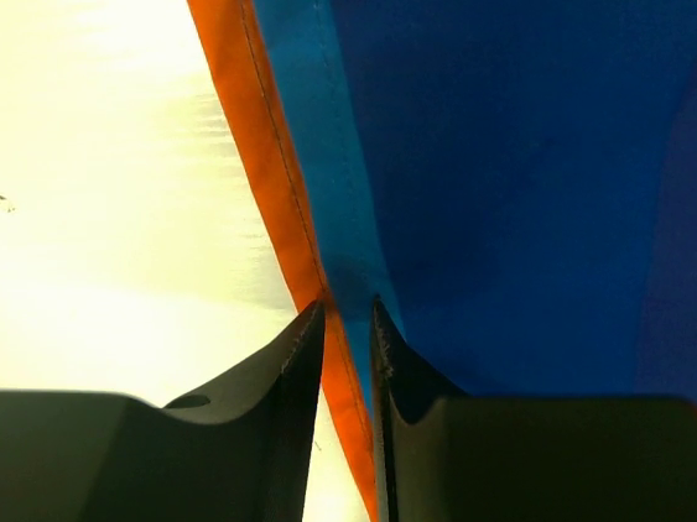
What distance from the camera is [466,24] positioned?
10.2 cm

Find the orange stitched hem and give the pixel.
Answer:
(259, 139)

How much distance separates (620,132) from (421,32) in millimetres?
53

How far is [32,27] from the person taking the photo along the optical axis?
114mm

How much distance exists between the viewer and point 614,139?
0.368 feet

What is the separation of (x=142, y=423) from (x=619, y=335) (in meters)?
0.15

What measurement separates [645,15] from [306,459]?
0.416 ft

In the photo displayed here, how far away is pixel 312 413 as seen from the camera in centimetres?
13.4

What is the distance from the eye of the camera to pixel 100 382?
185mm

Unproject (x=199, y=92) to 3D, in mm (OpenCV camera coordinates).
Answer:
(-37, -42, 120)

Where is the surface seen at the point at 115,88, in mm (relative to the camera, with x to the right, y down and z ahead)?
(-58, -43, 121)

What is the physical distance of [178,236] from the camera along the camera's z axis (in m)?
0.14

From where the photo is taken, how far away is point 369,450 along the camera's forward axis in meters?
0.19

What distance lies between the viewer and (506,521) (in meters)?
0.03

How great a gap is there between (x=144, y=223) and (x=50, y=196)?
0.088 ft

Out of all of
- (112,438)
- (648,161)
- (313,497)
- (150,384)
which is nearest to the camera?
(112,438)

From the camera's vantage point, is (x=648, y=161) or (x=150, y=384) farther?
(x=150, y=384)
